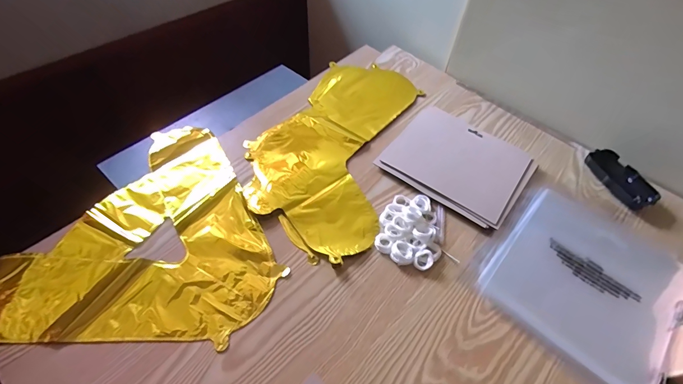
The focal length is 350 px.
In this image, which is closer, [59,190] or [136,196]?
[136,196]

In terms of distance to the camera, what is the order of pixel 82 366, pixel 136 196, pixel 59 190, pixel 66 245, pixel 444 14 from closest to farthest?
pixel 82 366 < pixel 66 245 < pixel 136 196 < pixel 444 14 < pixel 59 190

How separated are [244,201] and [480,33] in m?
0.53

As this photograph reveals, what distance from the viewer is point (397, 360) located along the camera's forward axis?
1.290 ft

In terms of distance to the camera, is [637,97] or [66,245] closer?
[66,245]

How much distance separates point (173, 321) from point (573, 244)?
0.54 meters

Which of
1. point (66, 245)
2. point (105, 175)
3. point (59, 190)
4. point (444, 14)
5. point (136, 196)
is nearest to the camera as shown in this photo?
point (66, 245)

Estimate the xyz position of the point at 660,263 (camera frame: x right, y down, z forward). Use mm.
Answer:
(435, 97, 474)

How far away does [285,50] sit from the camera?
126.5cm

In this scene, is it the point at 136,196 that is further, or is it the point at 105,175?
the point at 105,175

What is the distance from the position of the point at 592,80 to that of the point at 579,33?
0.283ft

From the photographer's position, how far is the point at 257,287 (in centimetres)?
43.5

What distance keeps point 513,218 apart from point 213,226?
0.43 m

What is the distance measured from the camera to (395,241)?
18.55 inches

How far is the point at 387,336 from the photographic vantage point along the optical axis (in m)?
0.41

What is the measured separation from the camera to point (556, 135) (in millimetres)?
636

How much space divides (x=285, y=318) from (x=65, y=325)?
0.802 feet

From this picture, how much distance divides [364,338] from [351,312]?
0.03 m

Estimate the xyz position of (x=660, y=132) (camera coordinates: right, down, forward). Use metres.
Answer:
(0.539, -0.100, 0.588)

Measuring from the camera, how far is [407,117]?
0.64m

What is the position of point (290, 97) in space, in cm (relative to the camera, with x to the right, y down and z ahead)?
(-9.6, -17.7, 65.1)

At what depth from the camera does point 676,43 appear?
54.8cm

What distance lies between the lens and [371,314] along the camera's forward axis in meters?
0.42
